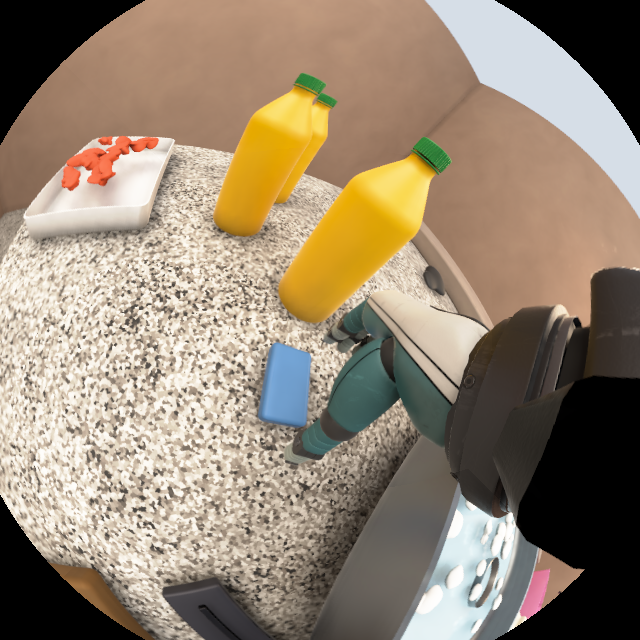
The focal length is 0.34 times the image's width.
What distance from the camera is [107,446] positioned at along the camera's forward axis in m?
0.105

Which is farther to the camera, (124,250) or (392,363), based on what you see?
(124,250)

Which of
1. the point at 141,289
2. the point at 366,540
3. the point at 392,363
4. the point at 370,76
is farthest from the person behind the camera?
the point at 370,76

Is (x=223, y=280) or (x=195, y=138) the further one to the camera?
(x=195, y=138)

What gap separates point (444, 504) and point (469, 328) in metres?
0.128

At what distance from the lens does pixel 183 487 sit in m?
0.128

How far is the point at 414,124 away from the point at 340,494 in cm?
231.0

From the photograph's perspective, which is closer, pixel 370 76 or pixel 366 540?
pixel 366 540

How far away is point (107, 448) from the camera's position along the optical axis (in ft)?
0.340

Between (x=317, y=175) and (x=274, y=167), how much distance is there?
166.7cm

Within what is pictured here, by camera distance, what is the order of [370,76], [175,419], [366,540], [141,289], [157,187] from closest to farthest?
[366,540] < [175,419] < [141,289] < [157,187] < [370,76]

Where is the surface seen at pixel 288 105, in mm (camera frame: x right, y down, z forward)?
(-39, -263, 175)

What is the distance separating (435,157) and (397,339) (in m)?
0.185

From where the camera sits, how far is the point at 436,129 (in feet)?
4.166

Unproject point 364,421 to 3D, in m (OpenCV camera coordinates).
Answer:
(0.020, 0.047, 0.092)

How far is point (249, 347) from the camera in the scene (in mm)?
244

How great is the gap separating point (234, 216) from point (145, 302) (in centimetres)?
18.0

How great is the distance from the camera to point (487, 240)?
120.4 cm

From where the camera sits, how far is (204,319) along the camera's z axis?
9.01 inches

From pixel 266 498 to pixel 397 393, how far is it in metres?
0.184

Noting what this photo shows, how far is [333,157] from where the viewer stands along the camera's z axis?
1.439 metres

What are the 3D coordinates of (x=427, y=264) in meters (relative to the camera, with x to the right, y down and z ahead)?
(0.468, -0.241, 0.857)

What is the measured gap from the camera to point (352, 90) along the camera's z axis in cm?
90.7
